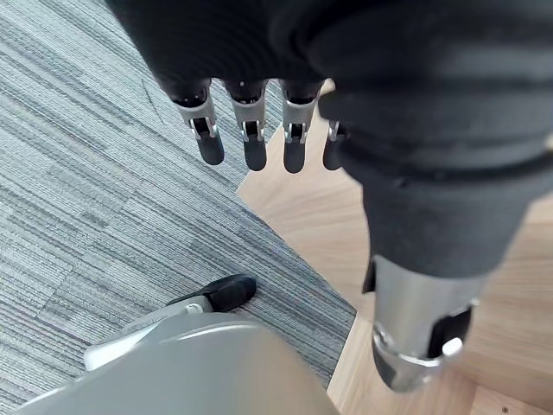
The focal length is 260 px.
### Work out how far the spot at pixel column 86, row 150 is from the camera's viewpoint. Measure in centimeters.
~51.9 centimetres

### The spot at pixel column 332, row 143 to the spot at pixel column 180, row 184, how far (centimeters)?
~49.4 centimetres

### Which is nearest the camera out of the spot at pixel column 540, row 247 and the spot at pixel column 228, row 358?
The spot at pixel column 228, row 358

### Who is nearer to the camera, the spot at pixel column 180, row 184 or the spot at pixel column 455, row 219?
The spot at pixel column 455, row 219

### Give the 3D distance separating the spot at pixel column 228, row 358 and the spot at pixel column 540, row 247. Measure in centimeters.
~22.6 centimetres

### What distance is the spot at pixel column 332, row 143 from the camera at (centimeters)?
~15.0 centimetres

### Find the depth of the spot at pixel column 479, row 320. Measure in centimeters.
~31.1 centimetres

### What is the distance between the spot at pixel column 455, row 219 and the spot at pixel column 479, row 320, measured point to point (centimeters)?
~35.6 centimetres

